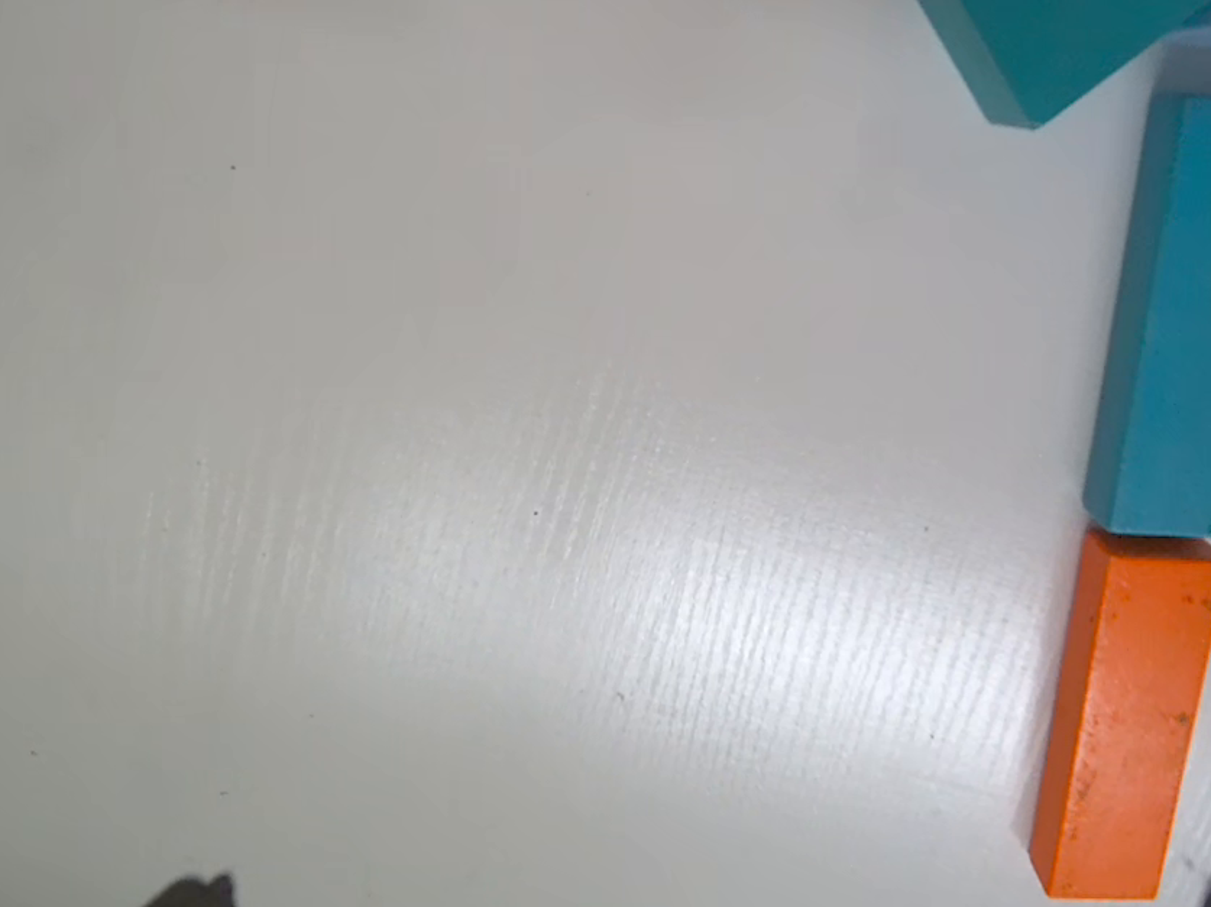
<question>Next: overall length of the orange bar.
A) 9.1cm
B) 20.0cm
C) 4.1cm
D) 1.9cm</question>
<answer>A)</answer>
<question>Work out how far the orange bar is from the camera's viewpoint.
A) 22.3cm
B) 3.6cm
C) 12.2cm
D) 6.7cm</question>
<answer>A)</answer>
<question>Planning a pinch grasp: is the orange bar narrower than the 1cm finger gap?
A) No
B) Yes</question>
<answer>A)</answer>
